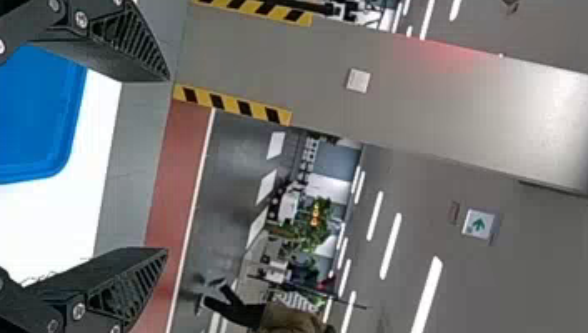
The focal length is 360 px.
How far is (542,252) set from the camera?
7.864 ft

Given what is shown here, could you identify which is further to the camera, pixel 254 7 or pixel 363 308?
pixel 363 308

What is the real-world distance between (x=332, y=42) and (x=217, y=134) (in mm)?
1456

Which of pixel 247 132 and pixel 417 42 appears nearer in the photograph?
pixel 417 42

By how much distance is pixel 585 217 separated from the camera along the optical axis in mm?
2109

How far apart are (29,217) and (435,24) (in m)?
6.59

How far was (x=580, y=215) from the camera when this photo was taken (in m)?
2.15

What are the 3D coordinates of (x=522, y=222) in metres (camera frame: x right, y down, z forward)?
(1.717, 0.421, 2.696)

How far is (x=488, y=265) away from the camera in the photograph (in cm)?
299.4

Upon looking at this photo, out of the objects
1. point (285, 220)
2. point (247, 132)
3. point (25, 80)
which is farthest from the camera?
point (285, 220)

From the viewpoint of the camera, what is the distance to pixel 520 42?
3.35 m

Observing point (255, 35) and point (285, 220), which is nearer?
point (255, 35)

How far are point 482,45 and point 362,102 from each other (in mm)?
2875

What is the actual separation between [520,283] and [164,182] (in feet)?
9.15

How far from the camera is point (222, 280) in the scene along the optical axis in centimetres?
478.7

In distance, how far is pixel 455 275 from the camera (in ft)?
11.60

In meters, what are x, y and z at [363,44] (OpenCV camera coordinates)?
(0.417, -0.731, 2.142)

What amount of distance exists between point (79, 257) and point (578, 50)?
3192 millimetres

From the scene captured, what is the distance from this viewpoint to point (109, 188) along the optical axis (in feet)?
6.10

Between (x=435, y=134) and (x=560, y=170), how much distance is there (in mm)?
752

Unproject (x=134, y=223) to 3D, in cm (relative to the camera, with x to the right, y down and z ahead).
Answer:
(-96.9, 34.9, 218.0)

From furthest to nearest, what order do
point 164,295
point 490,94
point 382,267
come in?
point 382,267 > point 164,295 > point 490,94

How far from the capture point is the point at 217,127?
10.366 ft
